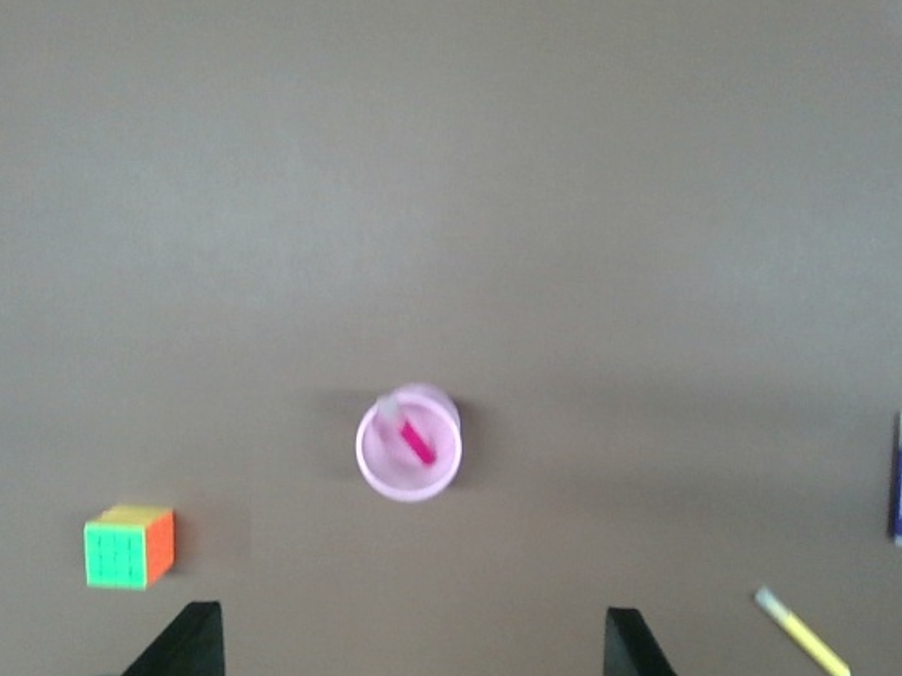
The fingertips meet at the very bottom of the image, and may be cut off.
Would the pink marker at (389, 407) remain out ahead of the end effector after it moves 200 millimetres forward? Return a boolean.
true
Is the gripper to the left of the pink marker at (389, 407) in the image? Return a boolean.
false
